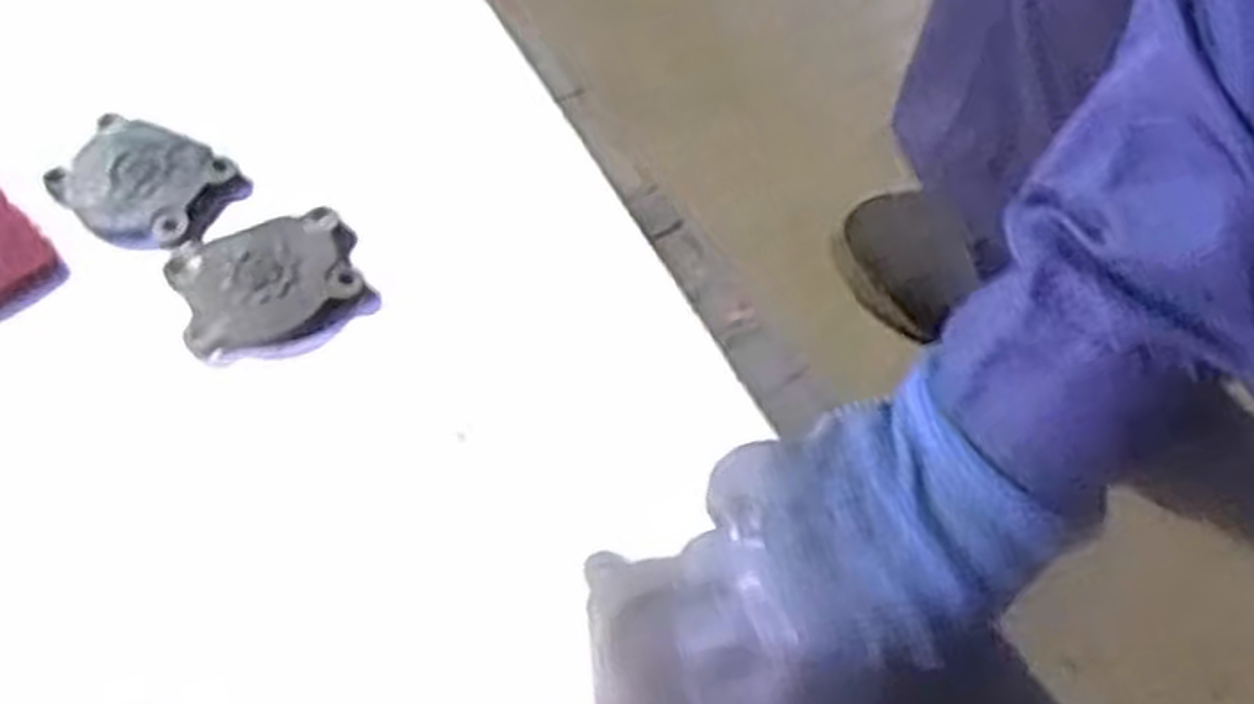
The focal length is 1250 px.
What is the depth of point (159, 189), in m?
0.614
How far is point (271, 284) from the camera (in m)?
0.575
